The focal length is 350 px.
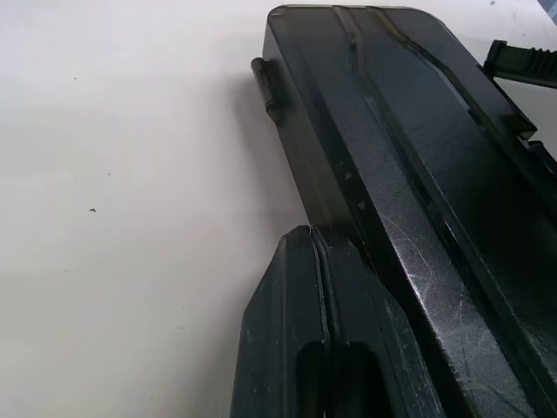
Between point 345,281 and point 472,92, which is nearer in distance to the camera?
point 345,281

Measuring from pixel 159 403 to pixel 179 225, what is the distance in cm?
4.8

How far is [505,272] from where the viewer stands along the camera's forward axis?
78 millimetres

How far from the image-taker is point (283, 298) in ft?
0.21

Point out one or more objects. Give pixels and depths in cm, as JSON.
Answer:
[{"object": "dark lid", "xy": [419, 165], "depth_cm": 9.2}]

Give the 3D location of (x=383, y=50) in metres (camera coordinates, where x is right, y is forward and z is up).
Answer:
(0.038, 0.123, 0.058)

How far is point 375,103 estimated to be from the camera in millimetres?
105

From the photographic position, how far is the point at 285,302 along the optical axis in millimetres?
62

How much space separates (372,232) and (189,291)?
5.1 centimetres

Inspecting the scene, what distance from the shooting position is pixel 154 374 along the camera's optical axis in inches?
3.23

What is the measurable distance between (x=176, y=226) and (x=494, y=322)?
0.278ft

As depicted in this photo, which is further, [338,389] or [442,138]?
[442,138]

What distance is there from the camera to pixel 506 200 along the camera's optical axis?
0.09 metres

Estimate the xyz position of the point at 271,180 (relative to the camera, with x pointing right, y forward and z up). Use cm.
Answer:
(-0.3, 12.0, 1.0)

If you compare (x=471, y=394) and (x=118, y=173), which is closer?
(x=471, y=394)

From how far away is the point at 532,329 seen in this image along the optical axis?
71 mm

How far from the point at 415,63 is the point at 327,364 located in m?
0.11

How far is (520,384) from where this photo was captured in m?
0.07
